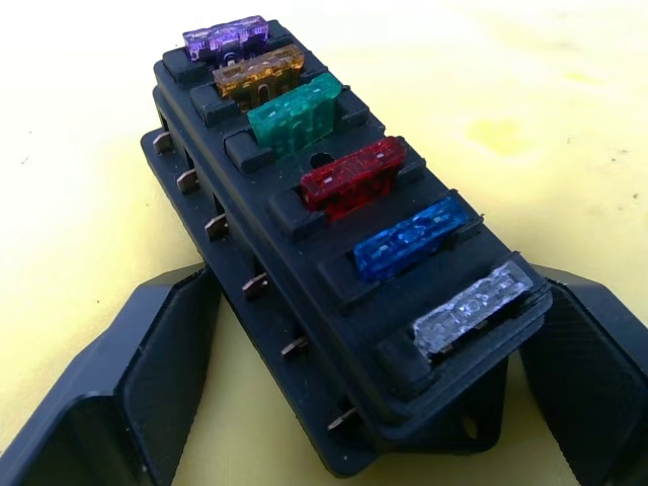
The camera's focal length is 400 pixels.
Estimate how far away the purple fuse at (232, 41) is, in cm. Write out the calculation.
True size: about 2.1 cm
Endpoints: (187, 53), (268, 33)
Size in pixels = sqrt((268 - 187)^2 + (53 - 33)^2) = 83 px
Distance from the camera = focal length * true size / size in pixels = 400 * 2.1 / 83 = 10.1 cm
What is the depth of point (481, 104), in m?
0.141
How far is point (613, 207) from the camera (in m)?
0.118
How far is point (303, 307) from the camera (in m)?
0.071
